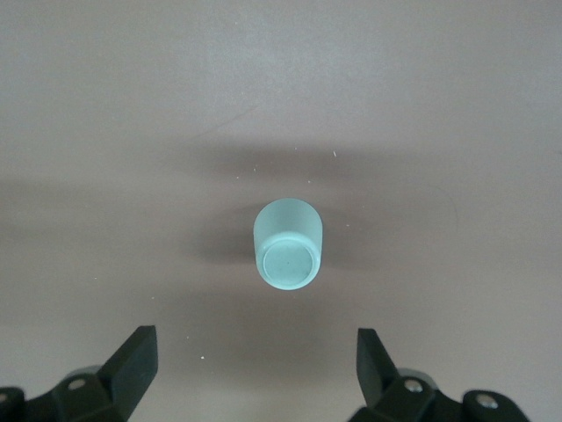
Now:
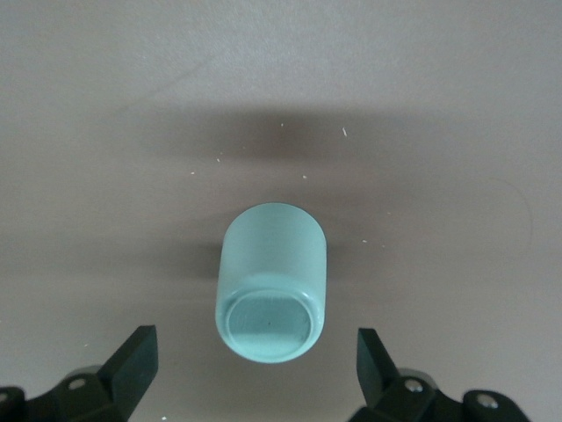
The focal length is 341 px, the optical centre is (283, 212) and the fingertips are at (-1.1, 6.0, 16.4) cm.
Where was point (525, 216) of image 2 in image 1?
[452, 211]
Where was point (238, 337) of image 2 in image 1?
[269, 271]
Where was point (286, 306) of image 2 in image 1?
[298, 252]
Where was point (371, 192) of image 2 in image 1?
[352, 193]
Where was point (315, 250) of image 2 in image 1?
[315, 225]
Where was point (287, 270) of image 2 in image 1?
[299, 231]
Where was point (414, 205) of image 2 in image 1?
[381, 202]
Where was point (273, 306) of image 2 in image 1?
[290, 252]
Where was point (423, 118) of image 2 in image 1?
[384, 147]
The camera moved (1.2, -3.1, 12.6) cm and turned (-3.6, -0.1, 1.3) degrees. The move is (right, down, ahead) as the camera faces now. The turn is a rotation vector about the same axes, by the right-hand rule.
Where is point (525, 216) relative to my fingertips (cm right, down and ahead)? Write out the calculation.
In image 1: (452, 211)
Lens distortion: small
With the camera's turn undone = (452, 211) rotated by (3.6, 0.1, -1.3) degrees = (453, 186)
Disparity in x = 453 - 525 = -72 px
Pixels from centre = 453 - 283 = 170 px
Depth = (focal length * move right - pixels from centre * move ahead) / disparity = (341 * 1.2 - 170 * 12.6) / (-72) = (409.2 - 2142) / (-72) = -1732.8 / (-72) = 24.1 cm
Right of the camera: about 17.4 cm
Down from the camera: about 0.3 cm
From the fingertips = (right, down, depth) - fingertips = (17.4, 0.3, 24.1) - (-1.1, 6.0, 16.4) = (18.5, -5.7, 7.7) cm
Between the fingers? no
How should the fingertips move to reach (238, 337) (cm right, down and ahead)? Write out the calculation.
In image 1: (269, 271)
Lens distortion: small
With the camera's turn undone = (269, 271) rotated by (3.6, 0.1, -1.3) degrees = (271, 249)
Disparity in y = 249 - 337 = -88 px
Pixels from centre = 249 - 212 = 37 px
Depth = (focal length * move down - pixels from centre * move ahead) / disparity = (341 * (-3.1) - 37 * 12.6) / (-88) = (-1057.1 - 466.2) / (-88) = -1523.3 / (-88) = 17.3 cm
Right of the camera = (x - centre x) * depth / focal length = (238 - 283) * 17.3 / 341 = -2.3 cm
Down from the camera = (y - centre y) * depth / focal length = (337 - 212) * 17.3 / 341 = 6.3 cm
From the fingertips = (right, down, depth) - fingertips = (-2.3, 6.3, 17.3) - (-1.1, 6.0, 16.4) = (-1.2, 0.3, 0.9) cm
Between the fingers? maybe
